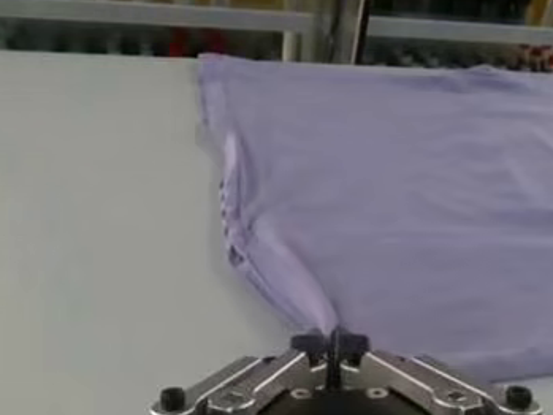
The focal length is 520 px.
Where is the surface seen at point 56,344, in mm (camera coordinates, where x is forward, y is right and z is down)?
(240, -100, 63)

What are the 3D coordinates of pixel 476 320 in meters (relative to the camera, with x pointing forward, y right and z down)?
(0.274, 0.107, 0.061)

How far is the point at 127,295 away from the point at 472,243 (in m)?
0.214

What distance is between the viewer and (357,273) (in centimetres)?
29.7

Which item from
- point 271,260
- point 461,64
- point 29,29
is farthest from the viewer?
point 461,64

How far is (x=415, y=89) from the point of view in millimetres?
560

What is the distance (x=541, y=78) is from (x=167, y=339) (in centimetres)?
58.2

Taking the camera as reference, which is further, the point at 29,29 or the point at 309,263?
the point at 29,29

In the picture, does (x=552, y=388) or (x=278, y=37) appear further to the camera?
(x=278, y=37)

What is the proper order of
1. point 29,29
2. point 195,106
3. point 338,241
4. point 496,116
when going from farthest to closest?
point 29,29 → point 496,116 → point 195,106 → point 338,241

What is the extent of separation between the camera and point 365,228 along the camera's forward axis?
335 mm

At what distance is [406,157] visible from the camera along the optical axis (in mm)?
425

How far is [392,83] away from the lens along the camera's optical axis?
1.853ft

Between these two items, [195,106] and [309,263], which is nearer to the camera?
[309,263]

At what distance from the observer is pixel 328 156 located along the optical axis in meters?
0.410

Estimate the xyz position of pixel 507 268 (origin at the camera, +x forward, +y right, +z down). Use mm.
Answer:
(314, 142, 37)

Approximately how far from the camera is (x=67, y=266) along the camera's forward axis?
0.283m

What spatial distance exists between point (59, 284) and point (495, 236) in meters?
0.266

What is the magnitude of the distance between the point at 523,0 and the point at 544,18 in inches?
2.70

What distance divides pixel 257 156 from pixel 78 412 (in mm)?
230

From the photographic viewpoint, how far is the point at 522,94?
589 millimetres

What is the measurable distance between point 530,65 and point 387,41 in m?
0.411

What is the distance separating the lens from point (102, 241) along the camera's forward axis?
0.304 meters
